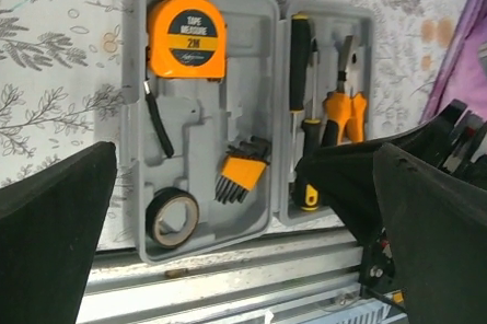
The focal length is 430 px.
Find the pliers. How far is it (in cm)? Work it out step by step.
Location: (344, 107)
Opposite edges: (344, 134), (350, 35)
Apparent size = sqrt((350 - 344)^2 + (134 - 35)^2) = 99 px
Physical size ≈ 9.5 cm
Distance = focal length * physical size / apparent size = 430 * 9.5 / 99 = 41.3 cm
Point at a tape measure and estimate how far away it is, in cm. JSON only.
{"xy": [186, 23], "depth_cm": 29.7}
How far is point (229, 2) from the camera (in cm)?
33.6
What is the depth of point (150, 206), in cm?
30.9
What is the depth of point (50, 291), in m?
0.102
